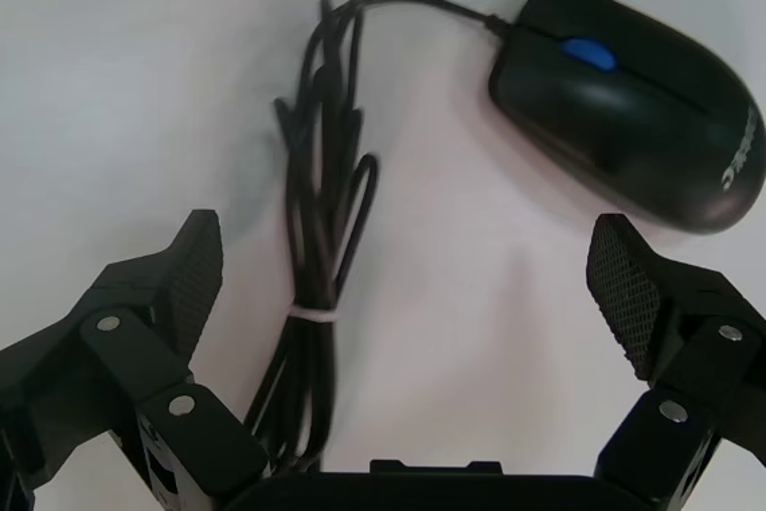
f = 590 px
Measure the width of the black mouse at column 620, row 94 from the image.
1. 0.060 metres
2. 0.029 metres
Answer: 1. 0.060 metres
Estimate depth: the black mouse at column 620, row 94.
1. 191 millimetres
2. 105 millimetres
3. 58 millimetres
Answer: 1. 191 millimetres
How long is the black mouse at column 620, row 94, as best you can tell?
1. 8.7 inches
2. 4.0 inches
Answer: 2. 4.0 inches
